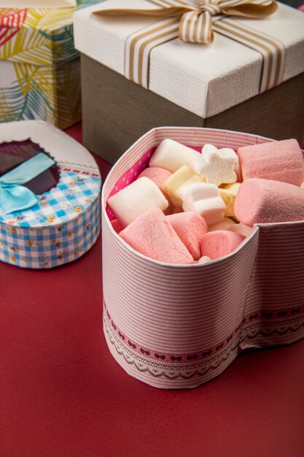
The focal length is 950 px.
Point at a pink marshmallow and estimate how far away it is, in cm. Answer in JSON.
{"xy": [156, 239], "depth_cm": 46.5}
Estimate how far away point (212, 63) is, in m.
0.541
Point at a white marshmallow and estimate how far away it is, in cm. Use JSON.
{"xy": [136, 200], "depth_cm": 48.6}
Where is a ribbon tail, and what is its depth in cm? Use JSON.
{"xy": [146, 12], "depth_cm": 57.6}
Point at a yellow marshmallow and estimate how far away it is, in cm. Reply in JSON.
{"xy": [180, 182], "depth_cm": 50.8}
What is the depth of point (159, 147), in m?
0.517
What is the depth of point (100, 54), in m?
0.587
